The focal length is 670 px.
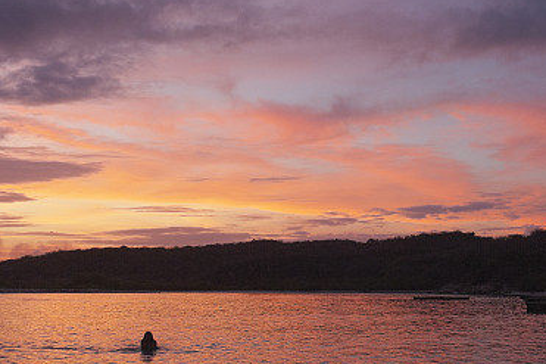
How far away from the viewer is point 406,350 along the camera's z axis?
41.0 meters

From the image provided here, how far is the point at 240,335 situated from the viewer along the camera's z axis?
5718cm

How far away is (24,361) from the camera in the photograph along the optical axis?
127ft

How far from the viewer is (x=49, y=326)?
7263 cm

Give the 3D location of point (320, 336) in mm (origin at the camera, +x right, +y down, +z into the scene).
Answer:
(3913, 12613, 53421)

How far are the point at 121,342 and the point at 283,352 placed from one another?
53.4ft

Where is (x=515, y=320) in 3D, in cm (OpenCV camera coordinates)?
(2794, 1601, 7275)

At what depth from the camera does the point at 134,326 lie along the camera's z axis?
71885 mm

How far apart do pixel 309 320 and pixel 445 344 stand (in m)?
34.7

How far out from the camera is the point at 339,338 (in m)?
51.8

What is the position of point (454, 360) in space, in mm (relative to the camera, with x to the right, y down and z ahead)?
(9840, 9732, 34708)

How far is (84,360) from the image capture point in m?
39.5

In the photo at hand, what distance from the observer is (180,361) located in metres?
37.8

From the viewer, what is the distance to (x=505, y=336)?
165 ft
